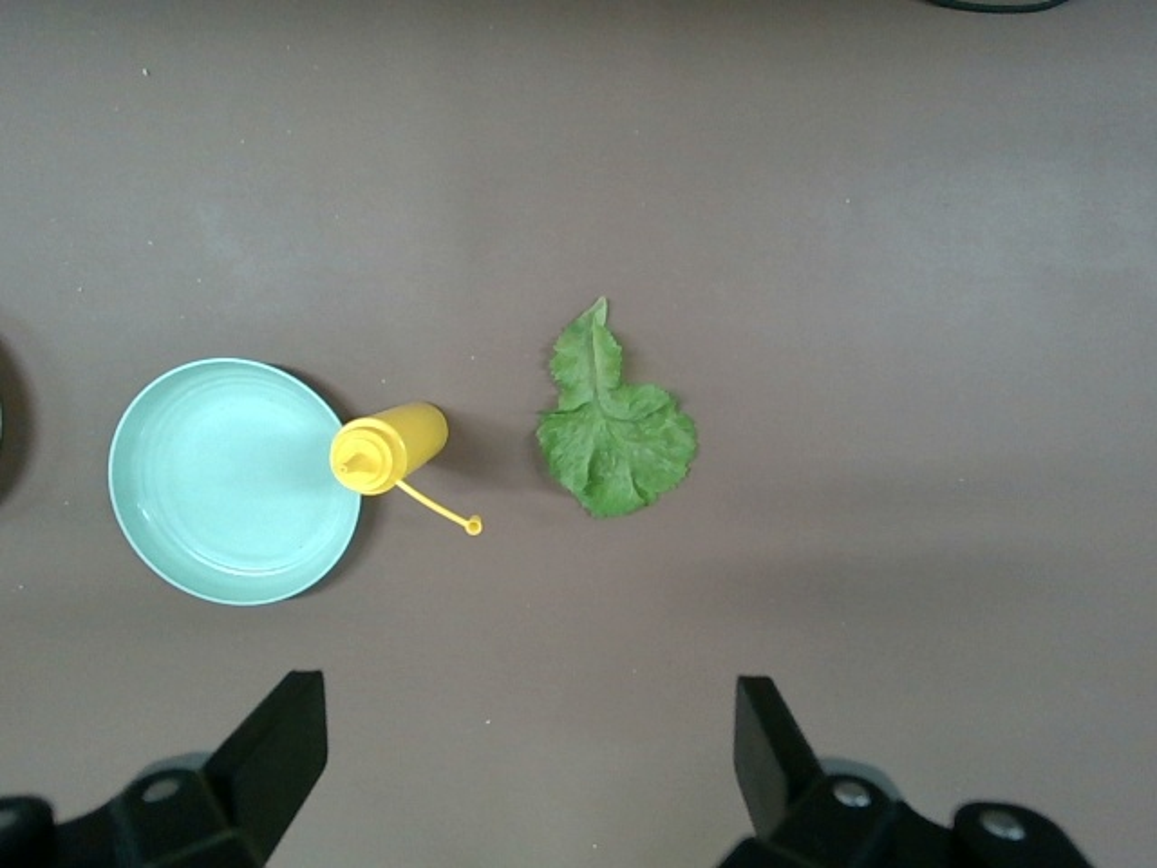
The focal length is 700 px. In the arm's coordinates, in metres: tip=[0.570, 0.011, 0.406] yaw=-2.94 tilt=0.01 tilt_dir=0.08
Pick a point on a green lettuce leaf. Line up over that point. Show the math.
Green lettuce leaf: at (617, 442)
Spot straight below the gripper: (568, 456)
Gap right in the image ~ 0.040 m
Gap up in the image ~ 0.009 m
Image right, in the arm's axes = (cos(yaw), sin(yaw)) = (cos(-2.94), sin(-2.94)) = (-0.980, -0.200)
Image up, in the arm's axes = (-sin(yaw), cos(yaw)) = (0.200, -0.980)
Move = gap right * image right + gap up * image up = 0.040 * (-0.980, -0.200) + 0.009 * (0.200, -0.980) = (-0.037, -0.017) m
New position = tip + move = (0.570, 0.011) + (-0.037, -0.017) = (0.533, -0.006) m
Length of the move = sqrt((-0.037)**2 + (-0.017)**2) = 0.041 m
Lined up before the move (within 0.02 m)? 0.041 >= 0.02, so no
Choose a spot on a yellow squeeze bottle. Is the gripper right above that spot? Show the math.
Yellow squeeze bottle: at (375, 451)
Spot straight below the gripper: (568, 456)
Gap right in the image ~ -0.110 m
Gap up in the image ~ 0.025 m
Image right, in the arm's axes = (cos(yaw), sin(yaw)) = (cos(-2.94), sin(-2.94)) = (-0.980, -0.200)
Image up, in the arm's axes = (-sin(yaw), cos(yaw)) = (0.200, -0.980)
Move = gap right * image right + gap up * image up = -0.110 * (-0.980, -0.200) + 0.025 * (0.200, -0.980) = (0.113, -0.002) m
New position = tip + move = (0.570, 0.011) + (0.113, -0.002) = (0.683, 0.009) m
Length of the move = sqrt(0.113**2 + (-0.002)**2) = 0.113 m
Lined up (within 0.02 m)? 0.113 >= 0.02, so no
